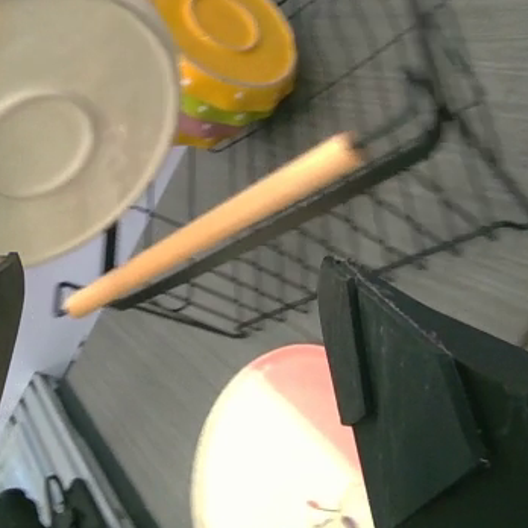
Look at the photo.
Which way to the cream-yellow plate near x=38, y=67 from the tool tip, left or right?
left
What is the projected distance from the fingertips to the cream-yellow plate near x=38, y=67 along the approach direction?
roughly 0.168 m
